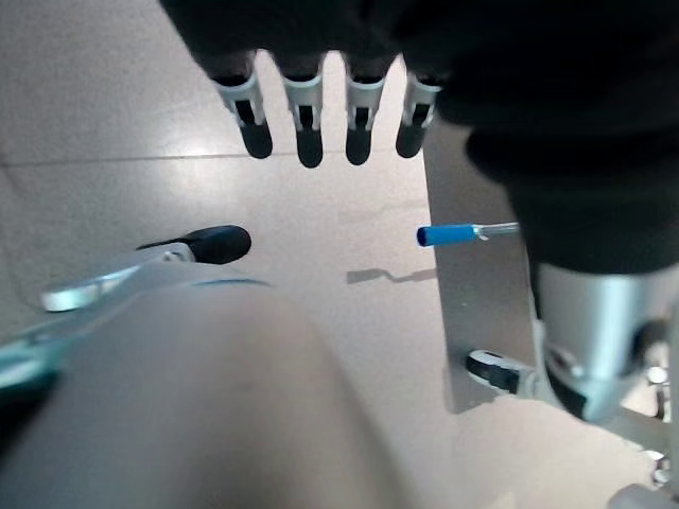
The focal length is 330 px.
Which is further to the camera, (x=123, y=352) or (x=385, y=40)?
(x=123, y=352)

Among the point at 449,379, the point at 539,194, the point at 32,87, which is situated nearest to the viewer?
the point at 539,194

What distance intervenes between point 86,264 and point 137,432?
1.895ft

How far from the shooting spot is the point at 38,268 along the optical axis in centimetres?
51.5

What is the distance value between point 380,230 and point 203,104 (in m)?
0.408

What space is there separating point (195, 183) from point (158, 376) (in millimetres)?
556

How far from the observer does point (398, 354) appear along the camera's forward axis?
0.735m

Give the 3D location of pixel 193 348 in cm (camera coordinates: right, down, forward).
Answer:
(-6.0, 3.2, 13.1)

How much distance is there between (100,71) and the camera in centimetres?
53.5

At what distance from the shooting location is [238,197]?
0.618 metres

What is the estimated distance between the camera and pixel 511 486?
2.838 feet

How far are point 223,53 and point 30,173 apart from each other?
63.2 cm

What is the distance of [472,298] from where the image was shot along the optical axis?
80.4 cm

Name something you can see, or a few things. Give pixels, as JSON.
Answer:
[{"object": "blue grip", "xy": [446, 234]}]

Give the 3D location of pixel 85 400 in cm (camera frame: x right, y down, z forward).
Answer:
(-6.9, 3.5, 8.7)

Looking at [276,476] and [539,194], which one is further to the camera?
[276,476]

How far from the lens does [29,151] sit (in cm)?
50.6

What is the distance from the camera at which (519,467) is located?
34.41 inches
